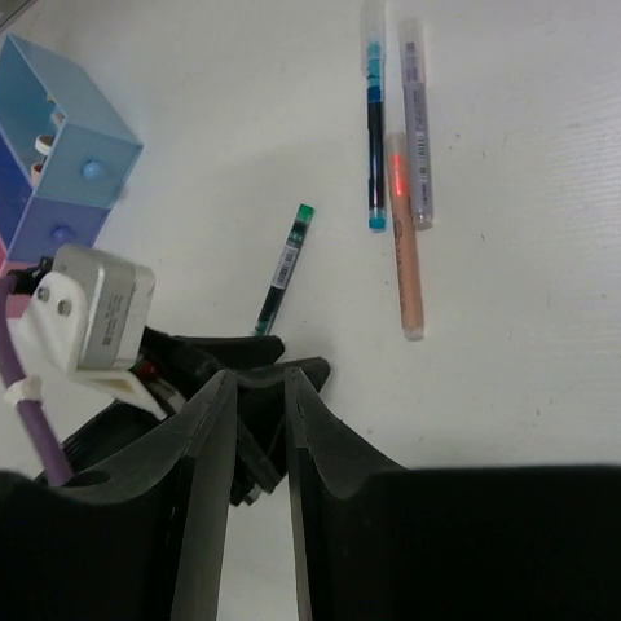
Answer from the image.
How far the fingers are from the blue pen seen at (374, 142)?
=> around 20.3 cm
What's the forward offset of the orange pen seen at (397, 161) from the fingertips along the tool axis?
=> around 17.3 cm
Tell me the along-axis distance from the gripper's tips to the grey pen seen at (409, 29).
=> around 23.5 cm
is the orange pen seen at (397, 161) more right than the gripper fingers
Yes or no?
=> yes
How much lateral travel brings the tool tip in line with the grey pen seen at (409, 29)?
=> 8.3 cm right
